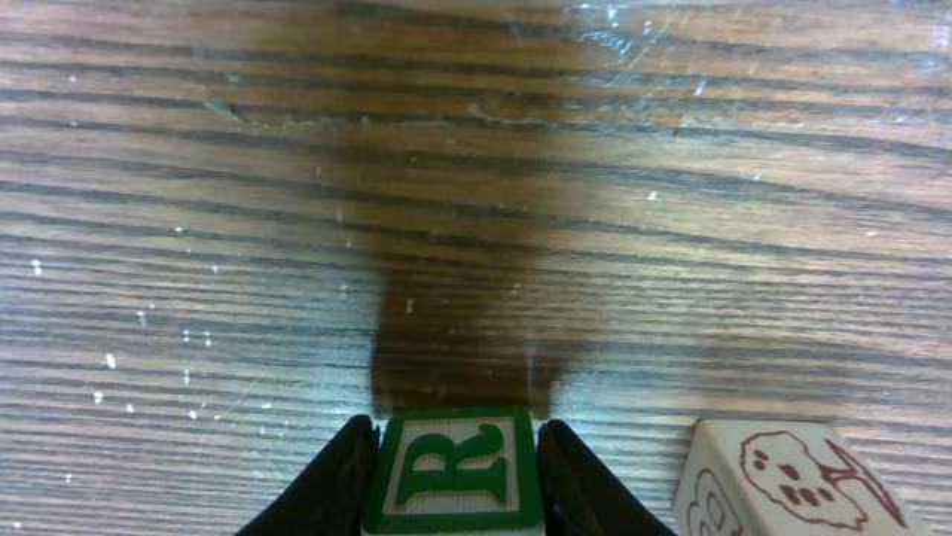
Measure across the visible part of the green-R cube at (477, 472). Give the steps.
Actual size ≈ 2.7 cm
Edge pixels: (376, 476), (535, 470)
Size in pixels = √((535 - 376)² + (476 - 470)²) = 159 px
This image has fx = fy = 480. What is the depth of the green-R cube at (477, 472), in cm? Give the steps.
Distance from the camera = focal length · actual size / size in pixels = 480 · 2.7 / 159 = 8.2 cm
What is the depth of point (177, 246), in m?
0.091
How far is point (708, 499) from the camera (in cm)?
9.7
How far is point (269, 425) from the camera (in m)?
0.107
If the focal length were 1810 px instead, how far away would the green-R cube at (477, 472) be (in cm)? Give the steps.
Distance from the camera = focal length · actual size / size in pixels = 1810 · 2.7 / 159 = 30.7 cm
